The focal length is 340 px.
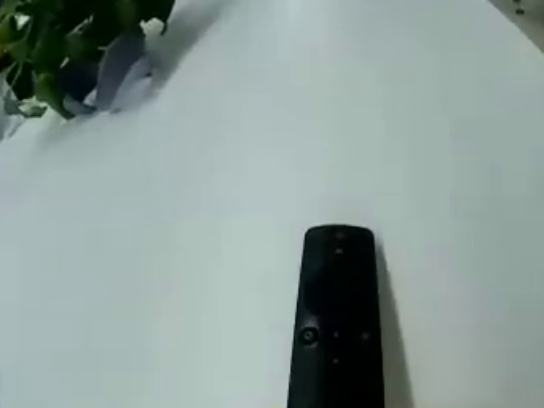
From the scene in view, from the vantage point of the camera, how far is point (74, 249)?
0.273 meters

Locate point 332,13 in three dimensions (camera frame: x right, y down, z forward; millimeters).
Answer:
(62, -233, 359)

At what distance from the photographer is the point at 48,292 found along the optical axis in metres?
0.261

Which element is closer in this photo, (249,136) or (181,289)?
(181,289)

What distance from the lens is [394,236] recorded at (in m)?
0.178

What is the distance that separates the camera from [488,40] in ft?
0.839

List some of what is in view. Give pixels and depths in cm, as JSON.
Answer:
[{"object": "black remote", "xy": [337, 349], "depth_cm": 11.2}, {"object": "white worktop", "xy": [289, 110], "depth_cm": 26.5}]

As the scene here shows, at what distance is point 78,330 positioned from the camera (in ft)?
0.734

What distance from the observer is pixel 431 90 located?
23.2 cm

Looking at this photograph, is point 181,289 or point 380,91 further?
point 380,91

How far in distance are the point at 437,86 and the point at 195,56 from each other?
290 millimetres

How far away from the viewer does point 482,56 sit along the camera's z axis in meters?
0.242

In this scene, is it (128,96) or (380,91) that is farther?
(128,96)

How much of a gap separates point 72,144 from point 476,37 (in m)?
0.485

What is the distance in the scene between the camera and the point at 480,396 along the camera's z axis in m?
0.117

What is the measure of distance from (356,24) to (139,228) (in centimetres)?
29.5

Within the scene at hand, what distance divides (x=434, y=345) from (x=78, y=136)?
1.486 ft

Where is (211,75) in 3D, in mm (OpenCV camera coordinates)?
(-69, -138, 342)
